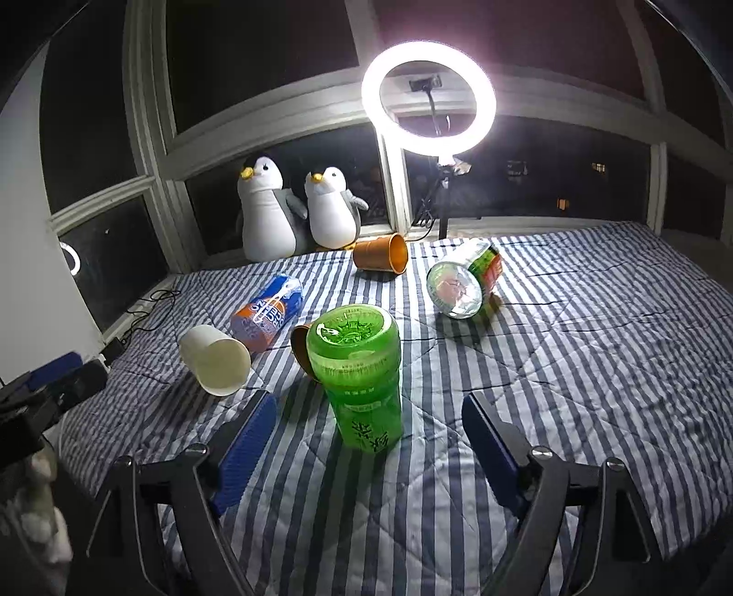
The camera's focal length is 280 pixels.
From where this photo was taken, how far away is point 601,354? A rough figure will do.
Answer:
Somewhere near 258 millimetres.
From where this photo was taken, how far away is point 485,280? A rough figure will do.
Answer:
Looks like 331 millimetres.
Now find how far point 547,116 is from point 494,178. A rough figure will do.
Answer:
I get 245 millimetres.
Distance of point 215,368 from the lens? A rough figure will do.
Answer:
298 millimetres.
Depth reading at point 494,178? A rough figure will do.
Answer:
That's 625 millimetres.
